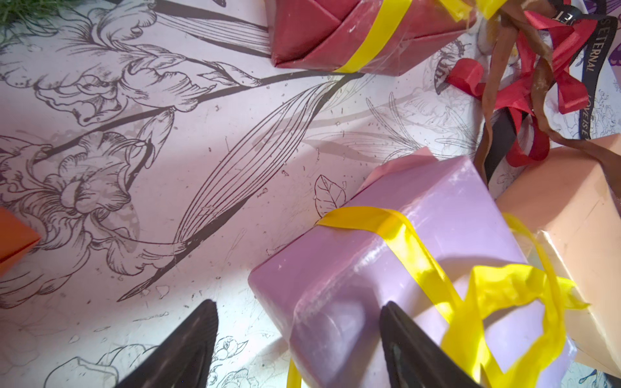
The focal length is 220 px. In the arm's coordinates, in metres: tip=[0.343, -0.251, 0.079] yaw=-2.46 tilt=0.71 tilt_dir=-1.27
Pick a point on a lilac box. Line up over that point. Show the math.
Lilac box: pixel (324, 286)
Spot straight below the gripper: (300, 313)
Error right in the picture ≈ 0.007 m
Error up in the picture ≈ 0.012 m
Picture right, in the arm's axes = (cos(yaw), sin(yaw)) = (cos(-2.46), sin(-2.46)) = (-0.777, -0.630)
Picture up, in the arm's axes = (-sin(yaw), cos(yaw)) = (0.630, -0.777)
Move = error right × picture right + error up × picture up = 0.007 × (-0.777, -0.630) + 0.012 × (0.630, -0.777) = (0.002, -0.014) m
Target = tip + move = (0.343, -0.251) + (0.002, -0.014) = (0.345, -0.265) m
Distance to move = √(0.002² + (-0.014)²) = 0.014 m
Lined up to begin with (within 0.02 m)? 0.014 < 0.02, so yes
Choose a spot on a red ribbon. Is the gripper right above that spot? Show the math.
Red ribbon: pixel (516, 100)
Spot straight below the gripper: (300, 313)
Error right in the picture ≈ 0.275 m
Error up in the picture ≈ 0.172 m
Picture right, in the arm's axes = (cos(yaw), sin(yaw)) = (cos(-2.46), sin(-2.46)) = (-0.777, -0.630)
Picture up, in the arm's axes = (-sin(yaw), cos(yaw)) = (0.630, -0.777)
Move = error right × picture right + error up × picture up = 0.275 × (-0.777, -0.630) + 0.172 × (0.630, -0.777) = (-0.105, -0.307) m
Target = tip + move = (0.343, -0.251) + (-0.105, -0.307) = (0.238, -0.558) m
Distance to move = √((-0.105)² + (-0.307)²) = 0.324 m
Lined up (within 0.02 m)? 0.324 ≥ 0.02, so no
